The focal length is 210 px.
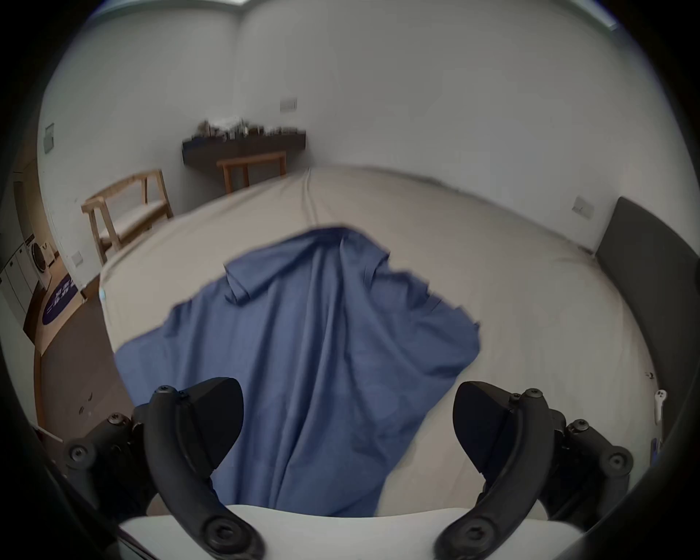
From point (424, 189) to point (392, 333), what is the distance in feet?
3.123

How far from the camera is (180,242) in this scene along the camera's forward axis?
1.369 feet

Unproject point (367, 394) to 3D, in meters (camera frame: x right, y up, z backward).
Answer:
(0.019, -0.124, -0.205)

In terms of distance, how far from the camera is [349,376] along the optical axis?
222 millimetres

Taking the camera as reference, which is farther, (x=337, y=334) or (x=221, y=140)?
(x=221, y=140)

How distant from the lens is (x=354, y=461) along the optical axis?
0.485 ft

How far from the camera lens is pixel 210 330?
0.832 feet

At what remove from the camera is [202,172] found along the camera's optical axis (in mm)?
1397

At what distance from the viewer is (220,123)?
49.36 inches

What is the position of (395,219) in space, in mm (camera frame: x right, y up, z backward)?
(135, 185, -596)

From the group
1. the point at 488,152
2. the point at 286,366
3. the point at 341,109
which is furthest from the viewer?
the point at 341,109

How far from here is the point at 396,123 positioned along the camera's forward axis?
3.345 feet

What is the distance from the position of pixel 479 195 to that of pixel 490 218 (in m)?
0.405

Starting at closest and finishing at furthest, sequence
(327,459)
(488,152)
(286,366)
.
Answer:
(327,459)
(286,366)
(488,152)

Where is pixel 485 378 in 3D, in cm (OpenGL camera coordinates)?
(17.9, -13.0, -21.9)

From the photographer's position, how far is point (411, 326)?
280 mm

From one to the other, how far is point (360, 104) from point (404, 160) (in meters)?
0.490

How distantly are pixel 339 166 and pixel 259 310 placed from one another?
51.25 inches

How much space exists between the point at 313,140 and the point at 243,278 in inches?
56.98

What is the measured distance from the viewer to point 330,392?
20.2 centimetres

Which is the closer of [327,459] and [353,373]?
[327,459]

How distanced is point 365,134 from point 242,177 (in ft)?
3.118

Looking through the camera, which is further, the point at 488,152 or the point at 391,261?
the point at 488,152
